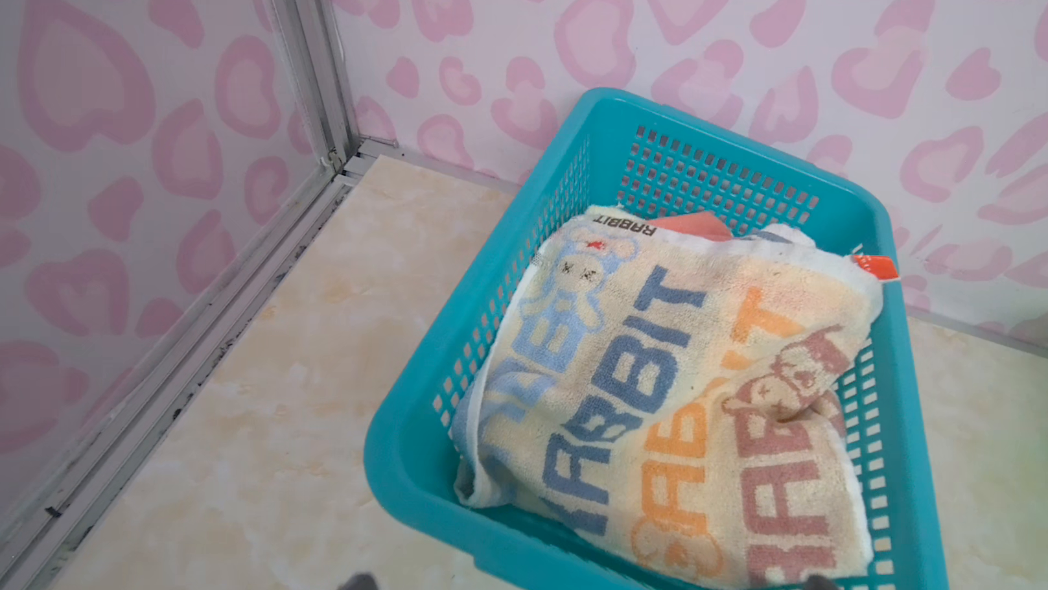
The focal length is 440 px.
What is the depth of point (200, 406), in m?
0.274
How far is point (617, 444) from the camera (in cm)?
26.7
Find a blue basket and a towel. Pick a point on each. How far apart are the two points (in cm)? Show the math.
Blue basket: at (636, 155), depth ≈ 38.6 cm
Towel: at (649, 415), depth ≈ 25.6 cm
Gap across the image ≈ 19.7 cm
Depth gap = 38.6 - 25.6 = 13.0 cm
Distance = √(gap across the image² + depth gap²) = √(19.7² + 13.0²) = 23.6 cm
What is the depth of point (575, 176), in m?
0.344
